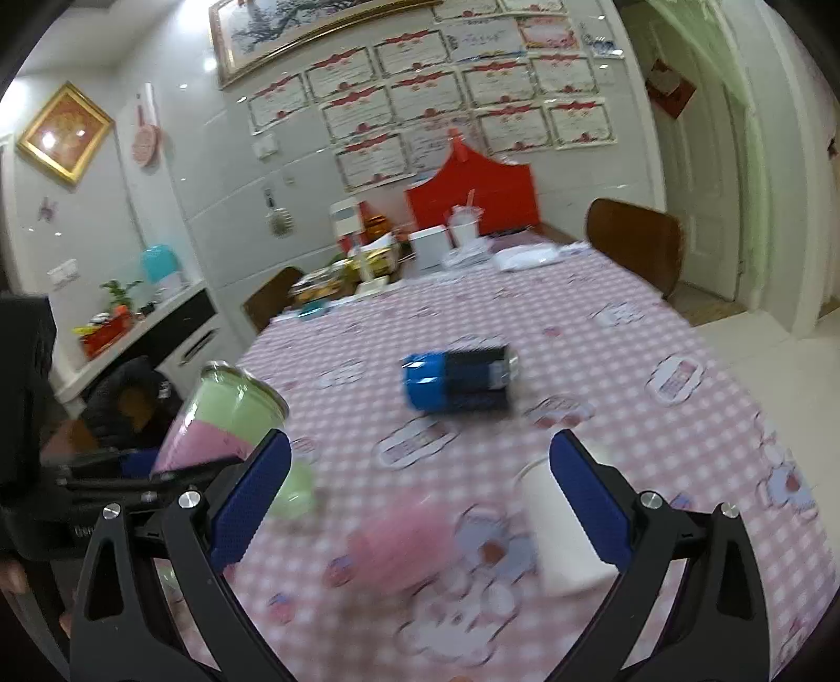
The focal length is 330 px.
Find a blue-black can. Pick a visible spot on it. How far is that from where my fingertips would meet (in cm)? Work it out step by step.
Where the fingertips would meet: pixel (421, 431), depth ≈ 12.9 cm
Blue-black can: pixel (453, 380), depth ≈ 31.1 cm
Ahead = object depth − fingertip depth = 31.1 − 12.9 = 18.2 cm
Right of the fingertips ≈ 3.2 cm
Down from the fingertips ≈ 0.0 cm
Straight-line distance = √(ahead² + right² + down²) = √(18.2² + 3.2² + 0.0²) = 18.5 cm
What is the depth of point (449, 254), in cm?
79.5
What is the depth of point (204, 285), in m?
1.326
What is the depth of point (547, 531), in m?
0.161
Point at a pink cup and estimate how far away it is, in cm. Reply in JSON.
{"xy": [400, 547], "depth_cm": 17.5}
